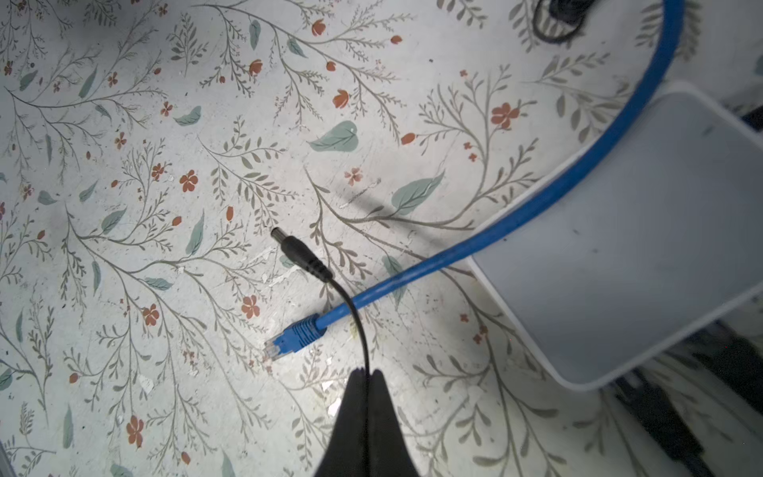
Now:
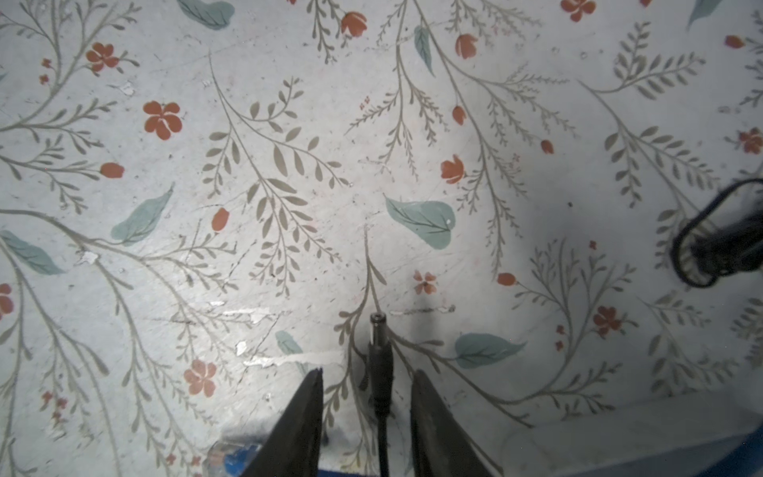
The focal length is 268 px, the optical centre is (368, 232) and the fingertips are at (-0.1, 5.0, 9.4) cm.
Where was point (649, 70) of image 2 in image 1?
out of view
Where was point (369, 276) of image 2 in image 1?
[317, 193]
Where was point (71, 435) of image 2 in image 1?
[201, 370]
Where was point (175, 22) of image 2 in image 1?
[179, 132]
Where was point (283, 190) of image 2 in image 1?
[253, 177]
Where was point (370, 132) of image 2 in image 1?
[286, 114]
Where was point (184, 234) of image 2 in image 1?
[216, 231]
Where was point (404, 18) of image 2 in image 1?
[279, 43]
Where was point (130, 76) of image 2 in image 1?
[170, 171]
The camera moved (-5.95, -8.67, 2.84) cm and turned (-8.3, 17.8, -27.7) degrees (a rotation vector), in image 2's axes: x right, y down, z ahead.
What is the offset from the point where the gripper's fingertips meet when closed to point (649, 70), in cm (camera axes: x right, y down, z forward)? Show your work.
Same point in image 1: out of view, so can't triangulate
Depth by eye ≈ 13.1 cm
Right of the camera ≈ 13.8 cm
Down from the camera ≈ -7.4 cm
Offset = (right, down, depth) - fingertips = (13.8, -7.4, 13.1) - (-0.1, 5.0, 9.4) = (13.9, -12.4, 3.7) cm
Between the fingers? no
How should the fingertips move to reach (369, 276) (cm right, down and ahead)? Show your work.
Same point in image 1: (317, 193)
Lens distortion: small
Corrected for the turn = (317, 193) rotated by (8.3, -17.8, 27.7) degrees = (261, 103)
Disparity in y = 103 - 276 = -173 px
Pixels from centre = 103 - 232 = -129 px
Depth = (focal length × move down - pixels from centre × move ahead) / disparity = (268 × (-8.67) - (-129) × 2.84) / (-173) = (-2323.56 - (-366.36)) / (-173) = -1957.2 / (-173) = 11.3 cm
Right of the camera ≈ 0.1 cm
Down from the camera ≈ 1.7 cm
Offset = (right, down, depth) - fingertips = (0.1, 1.7, 11.3) - (-0.1, 5.0, 9.4) = (0.2, -3.3, 1.9) cm
Between the fingers? no
